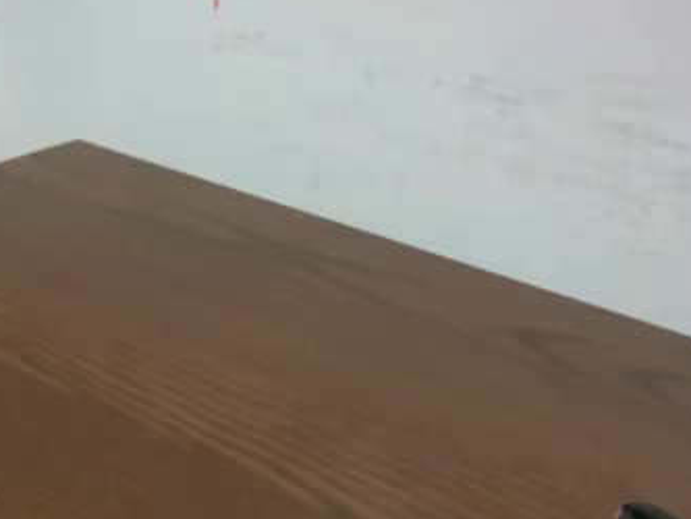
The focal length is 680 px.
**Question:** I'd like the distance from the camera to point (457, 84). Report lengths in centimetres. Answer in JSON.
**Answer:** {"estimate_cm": 62.4}

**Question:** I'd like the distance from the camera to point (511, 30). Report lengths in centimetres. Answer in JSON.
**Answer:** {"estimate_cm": 59.5}

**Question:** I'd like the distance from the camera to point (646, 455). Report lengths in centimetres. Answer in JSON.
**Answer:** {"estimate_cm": 42.6}

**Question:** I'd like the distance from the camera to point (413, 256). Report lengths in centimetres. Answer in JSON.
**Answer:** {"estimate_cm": 63.3}

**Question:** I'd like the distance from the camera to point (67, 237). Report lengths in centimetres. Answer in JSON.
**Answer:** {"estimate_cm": 53.9}

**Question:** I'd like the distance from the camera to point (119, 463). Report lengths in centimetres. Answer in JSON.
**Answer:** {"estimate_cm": 33.0}

